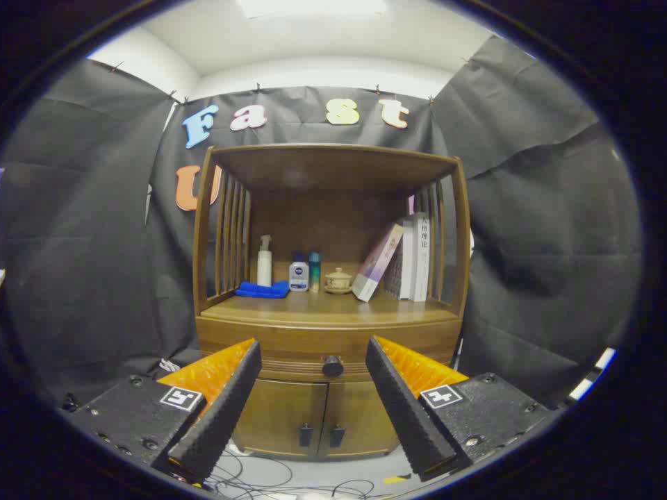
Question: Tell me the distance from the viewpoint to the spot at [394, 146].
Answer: Approximately 113.2cm

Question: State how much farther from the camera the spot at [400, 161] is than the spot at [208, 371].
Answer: Approximately 36.4cm

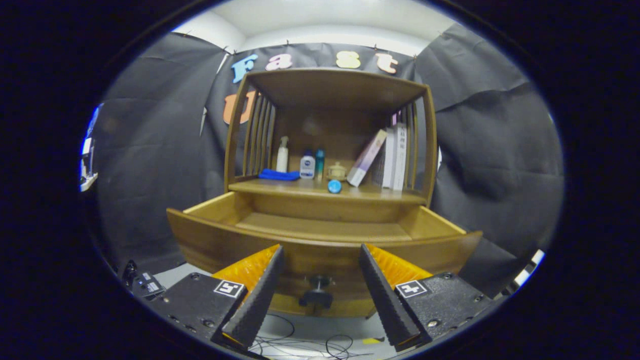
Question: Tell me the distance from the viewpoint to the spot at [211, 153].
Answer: Approximately 99.3cm

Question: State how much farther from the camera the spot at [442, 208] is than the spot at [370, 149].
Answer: Approximately 27.8cm

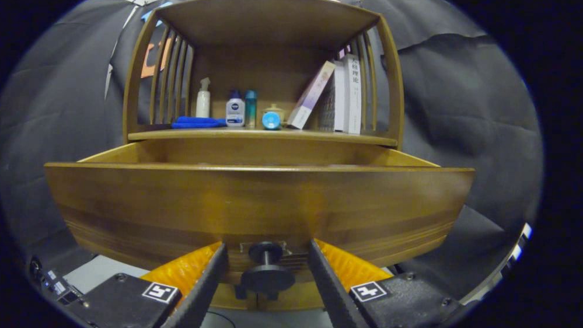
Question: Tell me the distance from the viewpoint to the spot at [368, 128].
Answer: Approximately 45.7cm

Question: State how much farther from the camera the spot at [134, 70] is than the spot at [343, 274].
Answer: Approximately 12.1cm

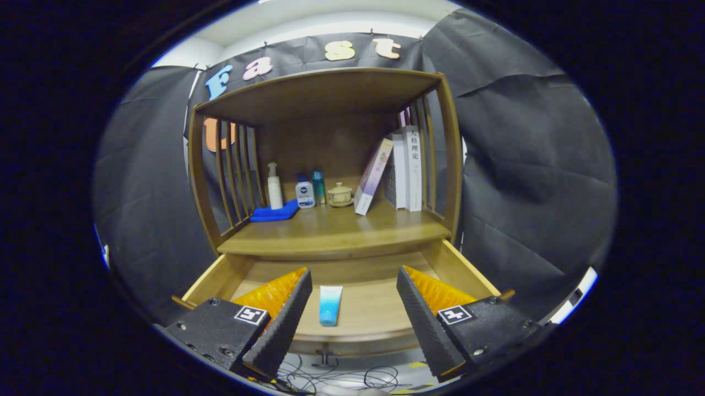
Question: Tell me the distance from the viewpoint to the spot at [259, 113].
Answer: Approximately 38.9cm

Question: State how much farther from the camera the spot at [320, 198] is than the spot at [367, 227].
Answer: Approximately 21.8cm

